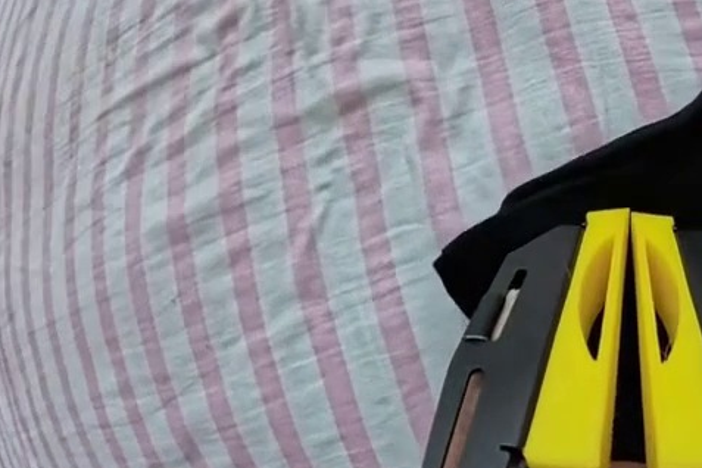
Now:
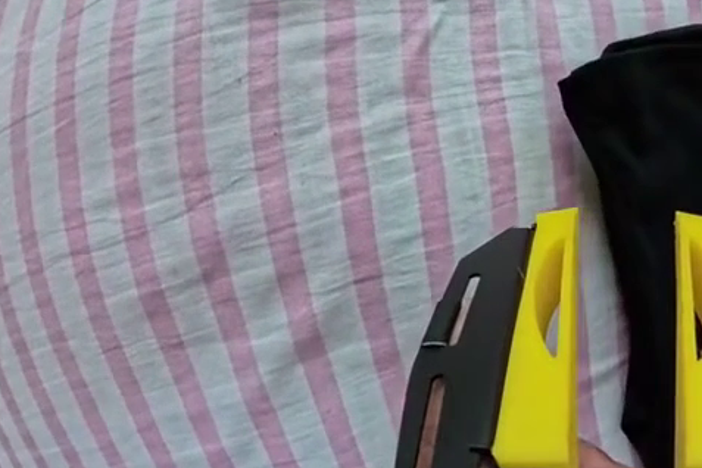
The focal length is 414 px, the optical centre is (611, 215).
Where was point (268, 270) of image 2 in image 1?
[227, 459]
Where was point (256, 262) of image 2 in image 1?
[218, 452]
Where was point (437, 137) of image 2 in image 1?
[338, 339]
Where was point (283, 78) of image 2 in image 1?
[203, 296]
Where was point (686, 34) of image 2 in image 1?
[622, 142]
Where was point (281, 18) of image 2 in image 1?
[193, 240]
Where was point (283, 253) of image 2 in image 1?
[234, 447]
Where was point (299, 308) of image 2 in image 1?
out of view
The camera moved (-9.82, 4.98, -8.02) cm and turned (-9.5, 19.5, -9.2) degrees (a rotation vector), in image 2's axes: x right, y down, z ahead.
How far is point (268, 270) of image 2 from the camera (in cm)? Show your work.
Same point in image 1: (227, 459)
Lens distortion: too large to triangulate
Depth by eye ≈ 15.6 cm
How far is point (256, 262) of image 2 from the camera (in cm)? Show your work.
Same point in image 1: (218, 452)
Lens distortion: too large to triangulate
Depth by eye ≈ 15.2 cm
